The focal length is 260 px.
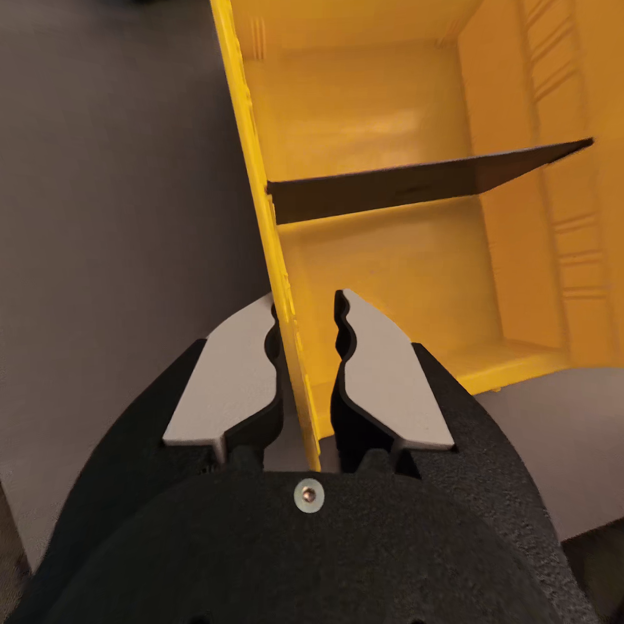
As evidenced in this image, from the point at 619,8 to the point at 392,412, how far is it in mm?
241

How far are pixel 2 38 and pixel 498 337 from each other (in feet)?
1.43

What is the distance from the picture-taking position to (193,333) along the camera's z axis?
20.3 centimetres

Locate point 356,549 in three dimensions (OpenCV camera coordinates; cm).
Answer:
(0.7, 3.9, 4.3)

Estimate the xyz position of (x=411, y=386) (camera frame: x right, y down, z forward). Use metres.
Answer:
(0.029, 0.022, 0.077)

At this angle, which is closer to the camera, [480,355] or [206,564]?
[206,564]

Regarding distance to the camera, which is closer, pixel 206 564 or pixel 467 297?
pixel 206 564

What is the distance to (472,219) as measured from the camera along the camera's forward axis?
0.23 meters

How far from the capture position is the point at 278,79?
201 mm

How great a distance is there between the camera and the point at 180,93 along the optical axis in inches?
7.67

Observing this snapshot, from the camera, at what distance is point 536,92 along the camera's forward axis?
0.18 metres

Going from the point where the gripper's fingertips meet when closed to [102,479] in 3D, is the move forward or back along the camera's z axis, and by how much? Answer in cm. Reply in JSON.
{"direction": "back", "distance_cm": 8.9}

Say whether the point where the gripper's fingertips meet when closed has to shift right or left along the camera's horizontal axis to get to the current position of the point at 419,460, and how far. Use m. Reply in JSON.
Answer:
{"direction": "right", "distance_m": 0.025}

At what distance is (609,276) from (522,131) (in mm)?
117

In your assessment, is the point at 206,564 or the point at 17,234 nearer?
the point at 206,564

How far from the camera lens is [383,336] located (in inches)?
3.81

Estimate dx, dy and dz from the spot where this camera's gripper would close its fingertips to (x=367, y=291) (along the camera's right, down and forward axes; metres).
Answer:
(0.048, -0.009, 0.077)

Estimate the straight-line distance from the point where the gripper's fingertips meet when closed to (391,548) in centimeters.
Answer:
11.2

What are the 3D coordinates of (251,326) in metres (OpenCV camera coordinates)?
(-0.023, 0.006, 0.100)

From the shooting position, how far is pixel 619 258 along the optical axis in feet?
0.51

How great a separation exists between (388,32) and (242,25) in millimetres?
112

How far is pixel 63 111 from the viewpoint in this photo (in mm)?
184

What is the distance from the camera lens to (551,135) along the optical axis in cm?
17.5

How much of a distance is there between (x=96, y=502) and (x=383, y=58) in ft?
1.01

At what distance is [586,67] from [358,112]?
0.14 meters
